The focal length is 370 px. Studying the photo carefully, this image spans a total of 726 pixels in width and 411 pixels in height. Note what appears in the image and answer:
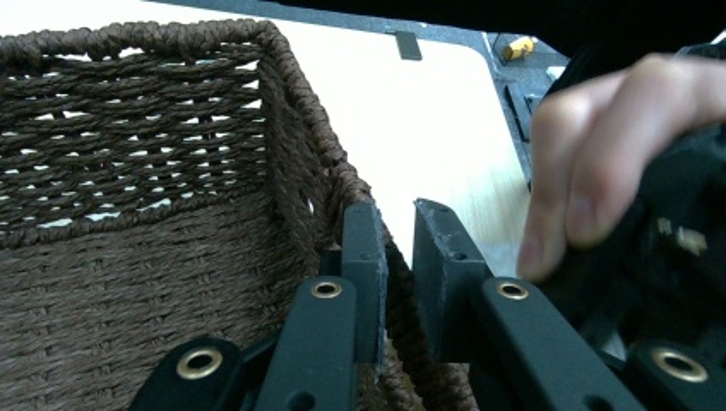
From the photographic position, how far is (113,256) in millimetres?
212

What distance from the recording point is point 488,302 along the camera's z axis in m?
0.066

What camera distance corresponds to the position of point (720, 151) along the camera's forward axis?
99 mm

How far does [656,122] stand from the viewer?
0.316ft

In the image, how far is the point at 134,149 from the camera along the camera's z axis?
196 millimetres

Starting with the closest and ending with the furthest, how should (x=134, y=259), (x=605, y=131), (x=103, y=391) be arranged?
(x=605, y=131), (x=103, y=391), (x=134, y=259)

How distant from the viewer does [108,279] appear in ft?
0.672

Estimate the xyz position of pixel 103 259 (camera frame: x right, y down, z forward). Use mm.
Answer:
(-148, 31, 210)

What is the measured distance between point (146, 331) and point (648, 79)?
0.773 ft

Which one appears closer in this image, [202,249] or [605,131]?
[605,131]

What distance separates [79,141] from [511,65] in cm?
168.7

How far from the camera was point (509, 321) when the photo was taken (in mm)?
60

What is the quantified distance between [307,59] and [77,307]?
259 millimetres

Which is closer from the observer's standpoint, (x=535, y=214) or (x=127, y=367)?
(x=535, y=214)

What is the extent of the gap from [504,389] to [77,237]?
0.796 feet

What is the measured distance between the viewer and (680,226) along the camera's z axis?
101 millimetres

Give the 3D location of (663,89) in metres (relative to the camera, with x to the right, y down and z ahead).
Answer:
(0.079, -0.030, 0.096)
